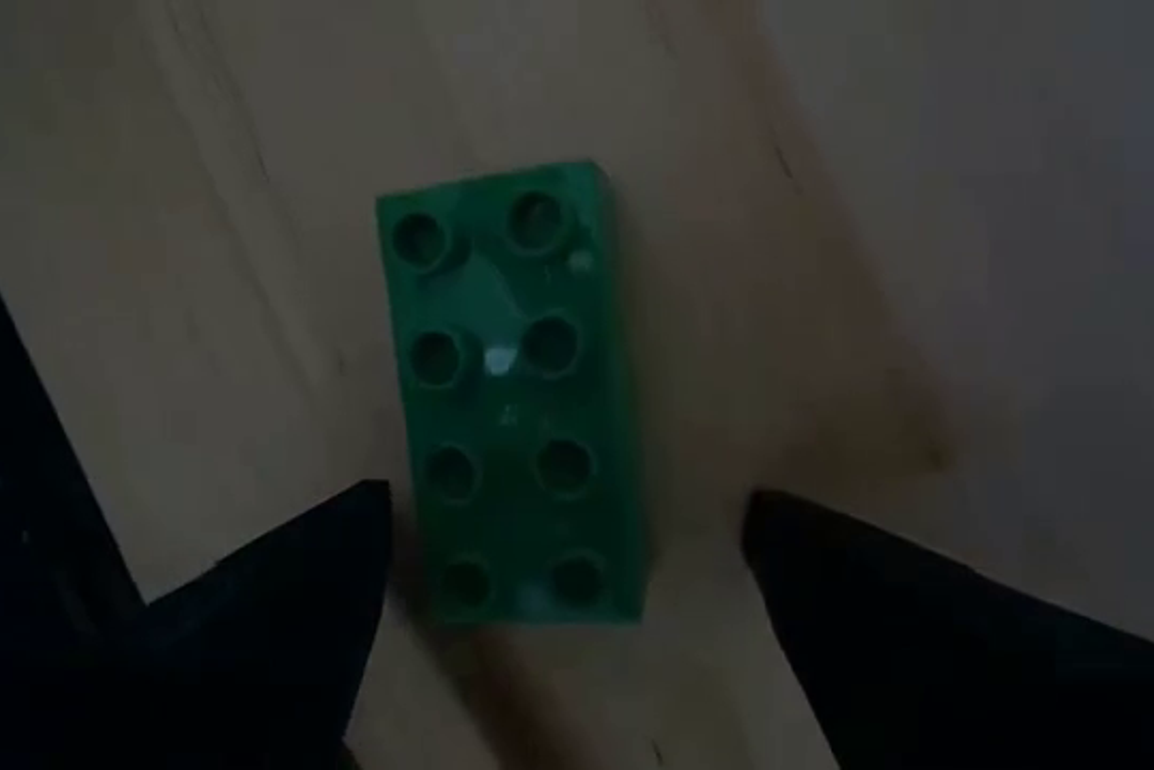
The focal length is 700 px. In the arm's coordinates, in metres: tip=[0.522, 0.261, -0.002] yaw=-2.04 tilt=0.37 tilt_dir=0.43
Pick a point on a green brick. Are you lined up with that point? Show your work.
Green brick: at (513, 407)
Going straight down, the gripper lands at: (581, 505)
Gap right in the image ≈ -0.007 m
Gap up in the image ≈ 0.018 m
Image right, in the arm's axes = (cos(yaw), sin(yaw)) = (cos(-2.04), sin(-2.04)) = (-0.452, -0.892)
Image up, in the arm's axes = (-sin(yaw), cos(yaw)) = (0.892, -0.452)
Move = gap right × image right + gap up × image up = -0.007 × (-0.452, -0.892) + 0.018 × (0.892, -0.452) = (0.019, -0.002) m
Goal = tip + move = (0.522, 0.261) + (0.019, -0.002) = (0.541, 0.259) m
Distance to move = √(0.019² + (-0.002)²) = 0.019 m
Lined up (within 0.02 m)? 0.019 < 0.02, so yes
